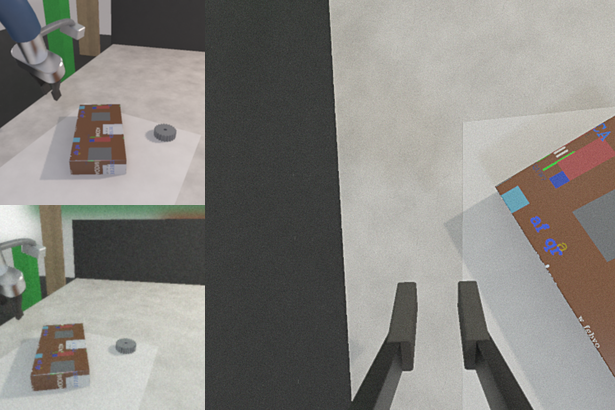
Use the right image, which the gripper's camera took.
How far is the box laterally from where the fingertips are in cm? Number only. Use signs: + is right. 11.3
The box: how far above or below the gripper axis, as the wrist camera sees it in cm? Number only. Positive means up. 1.2
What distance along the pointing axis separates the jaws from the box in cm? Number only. 3.1
